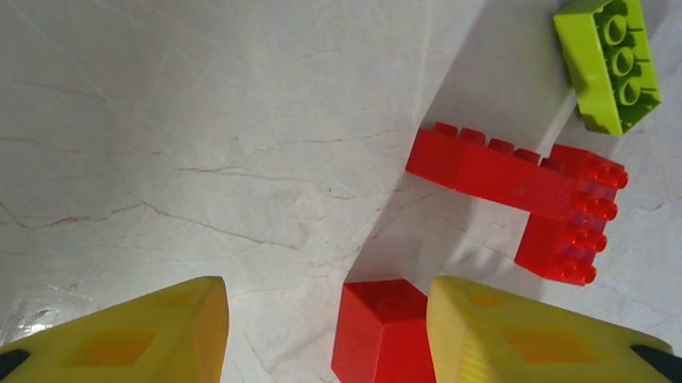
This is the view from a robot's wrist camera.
Query: Suppose a gust pushed the green lego seen at (601, 28) rightward in the camera's view. Would that bring it nearer to the red lego seen at (383, 368) side to side?
Result: No
Query: Suppose the frame gets spun around a half turn. Would the red lego seen at (383, 368) then be to the left or right of the green lego seen at (601, 28)?
Result: Right
